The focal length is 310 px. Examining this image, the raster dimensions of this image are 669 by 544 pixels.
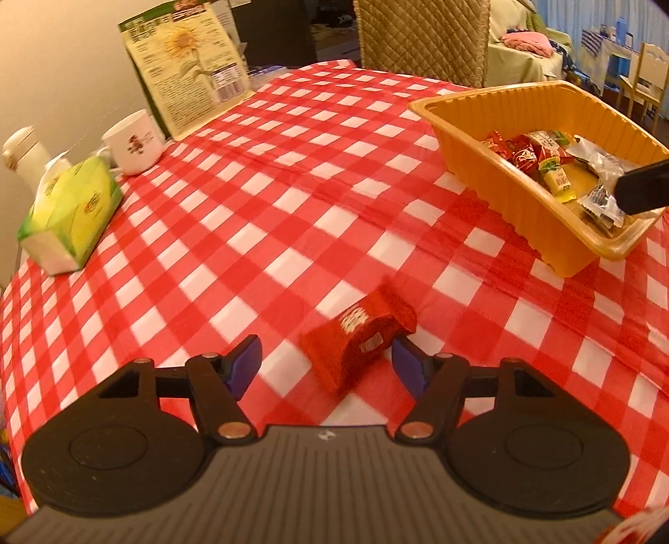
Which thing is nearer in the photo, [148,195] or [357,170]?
[357,170]

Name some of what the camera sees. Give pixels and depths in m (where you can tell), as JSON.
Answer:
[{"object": "white mug", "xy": [134, 142], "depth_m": 0.372}, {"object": "white flask", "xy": [25, 154]}, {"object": "sunflower-print bag", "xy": [188, 79], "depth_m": 0.439}, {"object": "green tissue box", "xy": [70, 218], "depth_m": 0.268}, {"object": "orange tray", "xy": [472, 138]}, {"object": "red snack packet", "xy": [359, 332], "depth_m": 0.154}]

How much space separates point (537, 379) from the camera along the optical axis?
7.3 cm

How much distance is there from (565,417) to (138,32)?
0.651 meters

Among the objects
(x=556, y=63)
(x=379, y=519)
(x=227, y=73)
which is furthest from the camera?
(x=556, y=63)

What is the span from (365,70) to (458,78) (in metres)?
0.401

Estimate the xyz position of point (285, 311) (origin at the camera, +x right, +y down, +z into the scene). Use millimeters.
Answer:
(-27, 31, 207)

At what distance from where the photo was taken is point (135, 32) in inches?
13.59

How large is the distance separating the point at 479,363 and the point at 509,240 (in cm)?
10.4

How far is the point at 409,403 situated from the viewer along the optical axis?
6.07 inches

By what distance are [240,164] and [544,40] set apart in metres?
3.152

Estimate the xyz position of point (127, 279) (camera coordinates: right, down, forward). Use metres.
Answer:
(-0.194, 0.014, 0.260)

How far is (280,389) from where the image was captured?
0.172 m

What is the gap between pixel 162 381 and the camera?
0.272 ft

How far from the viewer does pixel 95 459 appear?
0.131 ft

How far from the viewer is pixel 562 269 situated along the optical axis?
0.568 feet

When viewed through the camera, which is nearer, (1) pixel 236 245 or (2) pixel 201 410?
(2) pixel 201 410

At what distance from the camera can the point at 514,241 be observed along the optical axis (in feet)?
0.679
